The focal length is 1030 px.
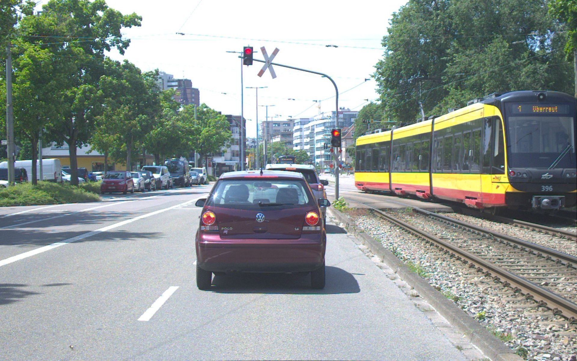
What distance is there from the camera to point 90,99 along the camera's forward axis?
5878 cm

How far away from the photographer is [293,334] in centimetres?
934

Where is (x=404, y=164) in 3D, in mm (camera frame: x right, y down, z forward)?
(5805, -606, 50614)

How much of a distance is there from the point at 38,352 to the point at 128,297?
344cm

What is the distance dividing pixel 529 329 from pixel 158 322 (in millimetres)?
3631

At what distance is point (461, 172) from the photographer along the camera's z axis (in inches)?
1357

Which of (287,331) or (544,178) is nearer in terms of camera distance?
(287,331)

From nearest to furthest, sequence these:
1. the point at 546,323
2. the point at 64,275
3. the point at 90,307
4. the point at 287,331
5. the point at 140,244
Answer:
the point at 287,331, the point at 546,323, the point at 90,307, the point at 64,275, the point at 140,244

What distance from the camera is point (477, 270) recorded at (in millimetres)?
15572

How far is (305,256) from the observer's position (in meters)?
12.2

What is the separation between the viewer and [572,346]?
9071 mm

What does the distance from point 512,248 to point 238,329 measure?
37.1 ft

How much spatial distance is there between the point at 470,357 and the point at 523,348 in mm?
530

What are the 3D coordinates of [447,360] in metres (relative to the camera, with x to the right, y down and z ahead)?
(1.27, 1.44, 8.10)

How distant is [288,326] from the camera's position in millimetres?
9817

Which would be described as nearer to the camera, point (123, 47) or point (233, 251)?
point (233, 251)

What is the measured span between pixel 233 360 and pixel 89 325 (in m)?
2.37

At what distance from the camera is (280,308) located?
36.8 ft

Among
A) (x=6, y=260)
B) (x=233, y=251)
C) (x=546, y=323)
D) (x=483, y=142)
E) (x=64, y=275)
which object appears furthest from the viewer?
(x=483, y=142)

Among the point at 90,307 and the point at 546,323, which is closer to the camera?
the point at 546,323

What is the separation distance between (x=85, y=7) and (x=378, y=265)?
49074mm

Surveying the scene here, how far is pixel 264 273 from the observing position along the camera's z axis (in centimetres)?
1220

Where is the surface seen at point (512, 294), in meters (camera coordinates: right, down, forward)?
(2.77, 1.44, 12.63)
